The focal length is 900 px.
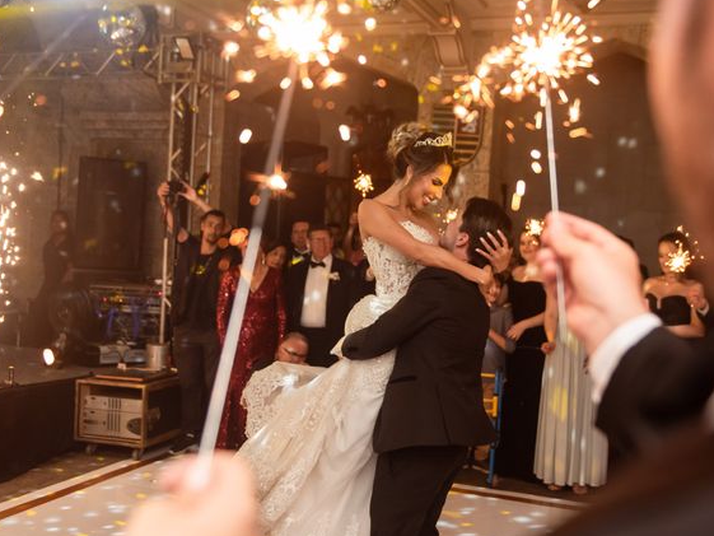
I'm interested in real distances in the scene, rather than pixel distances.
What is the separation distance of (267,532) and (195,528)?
3.12 metres

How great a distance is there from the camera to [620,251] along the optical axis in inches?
37.0

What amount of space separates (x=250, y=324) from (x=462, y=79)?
10.8 feet

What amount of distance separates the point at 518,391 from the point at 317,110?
276 inches

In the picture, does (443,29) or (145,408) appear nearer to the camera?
(145,408)

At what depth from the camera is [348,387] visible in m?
3.21

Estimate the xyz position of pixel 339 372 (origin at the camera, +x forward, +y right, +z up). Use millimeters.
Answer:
(3272, -64, -378)

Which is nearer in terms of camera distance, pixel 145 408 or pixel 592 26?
pixel 145 408

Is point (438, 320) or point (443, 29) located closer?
point (438, 320)

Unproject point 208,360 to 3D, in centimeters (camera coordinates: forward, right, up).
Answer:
(608, -100, -62)

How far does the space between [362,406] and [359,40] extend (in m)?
5.83

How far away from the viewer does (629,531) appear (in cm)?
25

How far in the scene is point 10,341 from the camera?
976cm

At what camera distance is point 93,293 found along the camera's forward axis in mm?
8836

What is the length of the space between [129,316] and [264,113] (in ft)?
8.64

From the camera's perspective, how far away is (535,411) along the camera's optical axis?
545 centimetres

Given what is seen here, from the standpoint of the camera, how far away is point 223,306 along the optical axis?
5794 millimetres

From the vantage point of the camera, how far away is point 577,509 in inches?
11.6

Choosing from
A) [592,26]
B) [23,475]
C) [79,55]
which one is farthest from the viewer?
[79,55]

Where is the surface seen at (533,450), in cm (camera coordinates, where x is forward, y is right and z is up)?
(549, 108, -111)

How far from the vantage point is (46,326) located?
9765mm

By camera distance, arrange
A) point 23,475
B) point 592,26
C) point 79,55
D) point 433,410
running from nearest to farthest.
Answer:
point 433,410, point 23,475, point 592,26, point 79,55

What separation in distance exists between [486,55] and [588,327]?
7.31 m
